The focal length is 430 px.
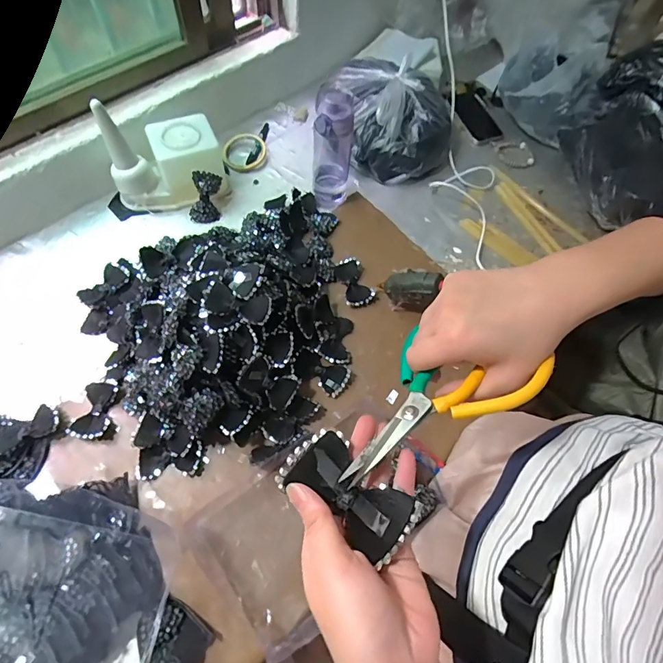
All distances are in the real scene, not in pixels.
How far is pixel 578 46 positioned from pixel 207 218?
2.869 feet

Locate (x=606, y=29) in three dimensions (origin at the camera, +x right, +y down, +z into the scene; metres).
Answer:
(0.639, -0.701, 1.001)

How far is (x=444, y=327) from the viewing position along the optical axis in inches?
12.07

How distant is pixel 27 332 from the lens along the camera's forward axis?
0.714 metres

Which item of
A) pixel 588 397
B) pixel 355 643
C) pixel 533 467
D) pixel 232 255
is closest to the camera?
pixel 355 643

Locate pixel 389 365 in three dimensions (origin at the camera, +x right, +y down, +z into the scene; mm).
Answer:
(97, 57, 722)

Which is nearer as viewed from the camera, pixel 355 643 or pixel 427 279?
pixel 355 643

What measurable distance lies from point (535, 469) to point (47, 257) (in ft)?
2.773

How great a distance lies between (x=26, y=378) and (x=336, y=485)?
612mm

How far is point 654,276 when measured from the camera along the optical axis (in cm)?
30.2

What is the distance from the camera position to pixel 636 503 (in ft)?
0.914

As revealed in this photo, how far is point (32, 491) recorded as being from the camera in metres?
0.609

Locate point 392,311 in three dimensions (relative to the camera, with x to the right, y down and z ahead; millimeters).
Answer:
(109, -35, 769)

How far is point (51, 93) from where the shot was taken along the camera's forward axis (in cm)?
72.2

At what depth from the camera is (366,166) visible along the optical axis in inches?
35.42

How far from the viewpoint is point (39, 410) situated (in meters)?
0.635

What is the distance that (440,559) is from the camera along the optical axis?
1.371 feet

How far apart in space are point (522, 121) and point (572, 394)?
767 millimetres

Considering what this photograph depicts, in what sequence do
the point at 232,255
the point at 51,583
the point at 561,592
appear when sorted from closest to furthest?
the point at 561,592 < the point at 51,583 < the point at 232,255

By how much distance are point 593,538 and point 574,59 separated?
3.312ft

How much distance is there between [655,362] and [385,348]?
3.034 ft

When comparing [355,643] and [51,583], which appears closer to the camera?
[355,643]

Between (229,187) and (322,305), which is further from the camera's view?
(229,187)
